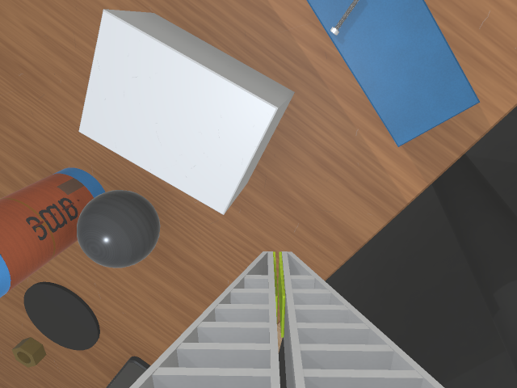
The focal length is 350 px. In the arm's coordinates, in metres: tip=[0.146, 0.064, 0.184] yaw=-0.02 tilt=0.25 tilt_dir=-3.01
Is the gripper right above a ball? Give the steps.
Ball: at (118, 229)
Where the gripper would land: (325, 132)
Gap right in the picture ~ -0.141 m
Gap up in the picture ~ -0.068 m
Picture right, in the arm's axes = (cos(yaw), sin(yaw)) = (cos(-0.02), sin(-0.02)) = (1.000, -0.020)
Picture up, in the arm's axes = (-sin(yaw), cos(yaw)) = (0.020, 1.000)
Move = gap right * picture right + gap up * picture up = -0.141 * (1.000, -0.020) + (-0.068) * (0.020, 1.000) = (-0.142, -0.065) m
Target = tip + move = (0.146, 0.064) + (-0.142, -0.065) = (0.004, -0.001) m
Distance to move = sqrt((-0.142)**2 + (-0.065)**2) = 0.156 m
Lined up (within 0.02 m)? 0.156 >= 0.02, so no
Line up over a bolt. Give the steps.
Bolt: at (343, 18)
Where the gripper would land: (325, 132)
Gap right in the picture ~ 0.007 m
Gap up in the picture ~ 0.071 m
Picture right, in the arm's axes = (cos(yaw), sin(yaw)) = (cos(-0.02), sin(-0.02)) = (1.000, -0.020)
Picture up, in the arm's axes = (-sin(yaw), cos(yaw)) = (0.020, 1.000)
Move = gap right * picture right + gap up * picture up = 0.007 * (1.000, -0.020) + 0.071 * (0.020, 1.000) = (0.008, 0.071) m
Target = tip + move = (0.146, 0.064) + (0.008, 0.071) = (0.154, 0.135) m
Distance to move = sqrt(0.008**2 + 0.071**2) = 0.071 m
Lined up before the move (within 0.02 m)? 0.071 >= 0.02, so no
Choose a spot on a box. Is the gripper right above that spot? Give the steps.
Box: at (399, 62)
Where the gripper would land: (325, 132)
Gap right in the picture ~ 0.038 m
Gap up in the picture ~ 0.049 m
Picture right, in the arm's axes = (cos(yaw), sin(yaw)) = (cos(-0.02), sin(-0.02)) = (1.000, -0.020)
Picture up, in the arm's axes = (-sin(yaw), cos(yaw)) = (0.020, 1.000)
Move = gap right * picture right + gap up * picture up = 0.038 * (1.000, -0.020) + 0.049 * (0.020, 1.000) = (0.039, 0.048) m
Target = tip + move = (0.146, 0.064) + (0.039, 0.048) = (0.185, 0.112) m
Distance to move = sqrt(0.039**2 + 0.048**2) = 0.062 m
Lined up (within 0.02 m)? 0.062 >= 0.02, so no
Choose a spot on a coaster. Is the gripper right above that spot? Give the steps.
Coaster: at (61, 316)
Where the gripper would land: (325, 132)
Gap right in the picture ~ -0.286 m
Gap up in the picture ~ -0.240 m
Picture right, in the arm's axes = (cos(yaw), sin(yaw)) = (cos(-0.02), sin(-0.02)) = (1.000, -0.020)
Picture up, in the arm's axes = (-sin(yaw), cos(yaw)) = (0.020, 1.000)
Move = gap right * picture right + gap up * picture up = -0.286 * (1.000, -0.020) + (-0.240) * (0.020, 1.000) = (-0.291, -0.234) m
Target = tip + move = (0.146, 0.064) + (-0.291, -0.234) = (-0.145, -0.170) m
Distance to move = sqrt((-0.291)**2 + (-0.234)**2) = 0.373 m
Lined up (within 0.02 m)? 0.373 >= 0.02, so no
